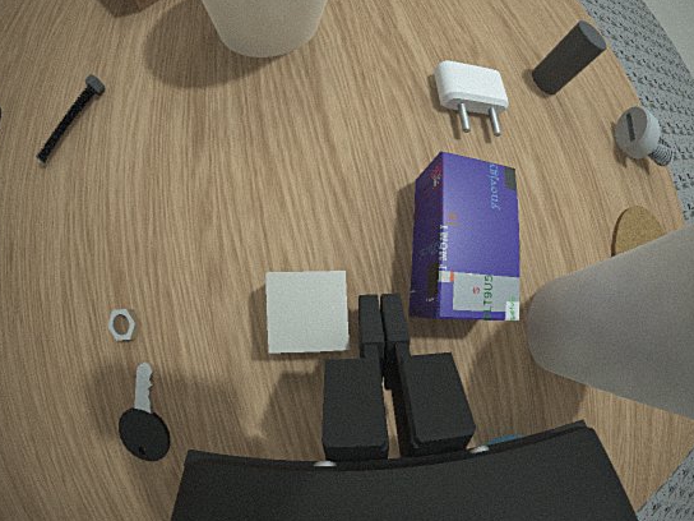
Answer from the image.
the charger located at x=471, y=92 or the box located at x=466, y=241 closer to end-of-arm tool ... the box
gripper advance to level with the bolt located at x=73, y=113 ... 5 centimeters
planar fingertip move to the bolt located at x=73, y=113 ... left 16 centimeters, up 9 centimeters
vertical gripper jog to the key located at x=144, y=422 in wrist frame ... down 3 centimeters
